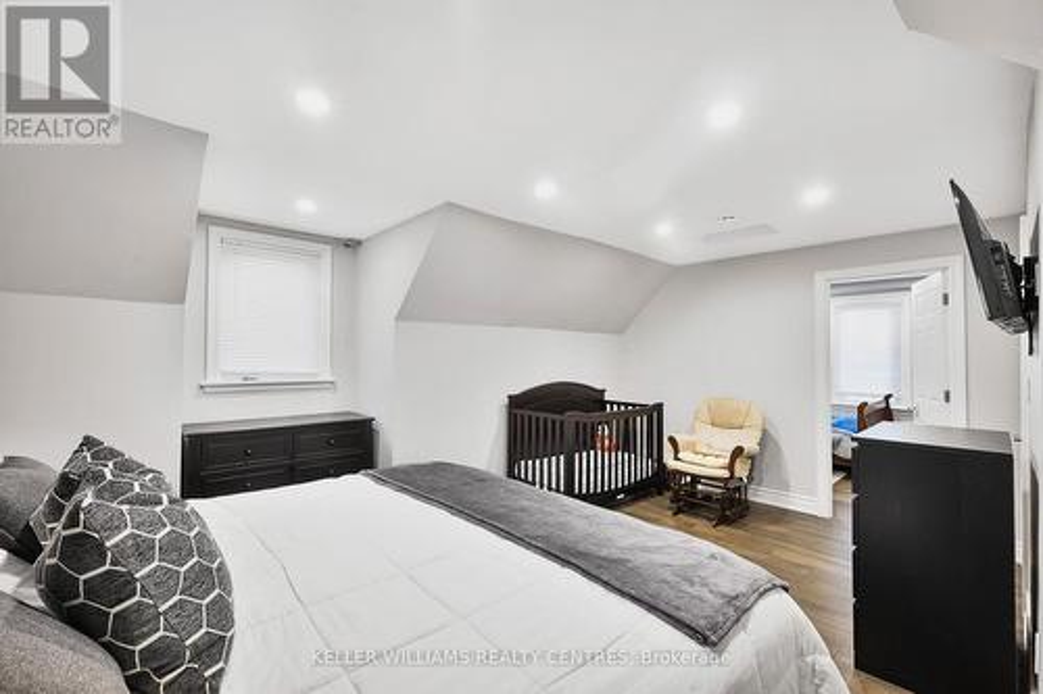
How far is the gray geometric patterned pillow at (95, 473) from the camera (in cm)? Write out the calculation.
Opposite edges: (28, 526), (164, 475)
Actual span ≈ 38.6 cm
Apparent span = sqrt((164 - 28)^2 + (526 - 475)^2) = 145 px
Focal length ≈ 460 px
Distance from the camera = focal length * actual span / apparent span = 460 * 38.6 / 145 = 122.5 cm
